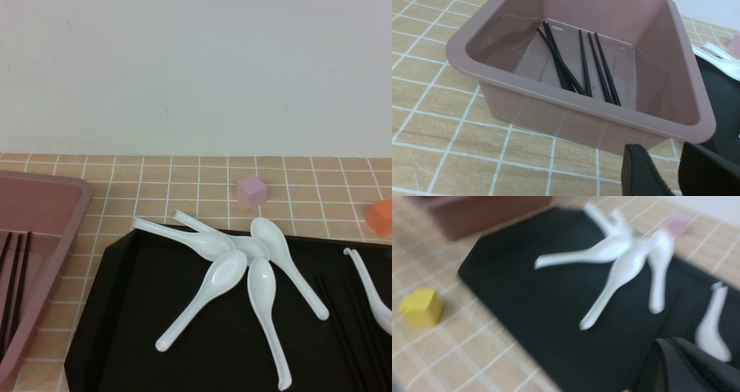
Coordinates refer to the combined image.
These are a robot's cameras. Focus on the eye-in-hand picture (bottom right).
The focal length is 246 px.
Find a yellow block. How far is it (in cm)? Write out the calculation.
Location: (421, 307)
Endpoints: (412, 293), (435, 325)
Size in the image = sqrt((435 - 412)^2 + (325 - 293)^2) = 39 px
Real size: about 5.3 cm
Distance = focal length * real size / size in the image = 246 * 5.3 / 39 = 33.4 cm
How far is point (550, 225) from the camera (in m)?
0.483
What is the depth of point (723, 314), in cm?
35.5
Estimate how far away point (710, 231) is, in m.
0.501
